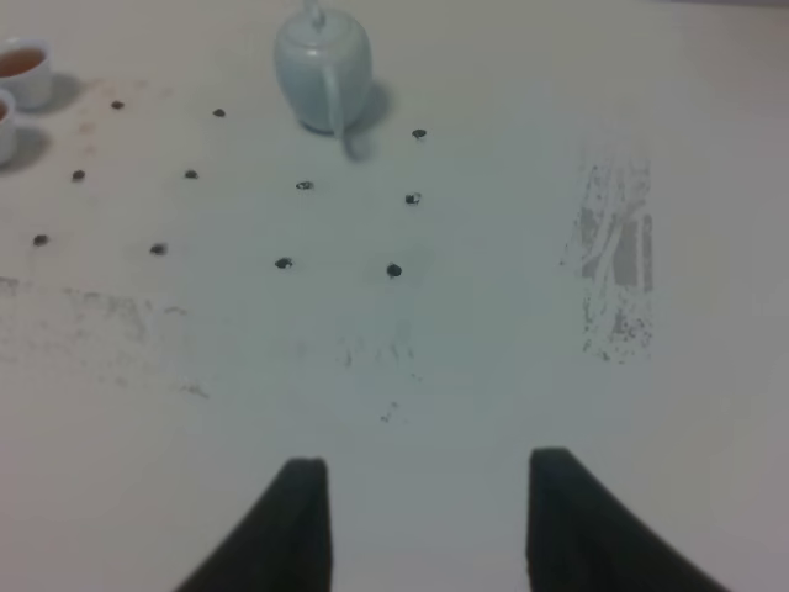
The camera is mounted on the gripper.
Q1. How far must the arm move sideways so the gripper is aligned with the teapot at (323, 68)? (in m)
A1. Estimate: 0.050 meters left.

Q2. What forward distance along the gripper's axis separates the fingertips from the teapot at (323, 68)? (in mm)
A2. Something like 428 millimeters.

